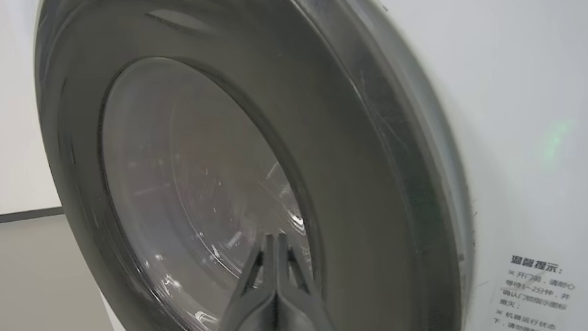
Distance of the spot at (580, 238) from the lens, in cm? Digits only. 15.2
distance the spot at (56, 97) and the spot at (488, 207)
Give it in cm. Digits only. 36.6
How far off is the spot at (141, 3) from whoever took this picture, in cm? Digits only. 20.3
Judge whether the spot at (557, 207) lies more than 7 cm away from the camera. Yes.
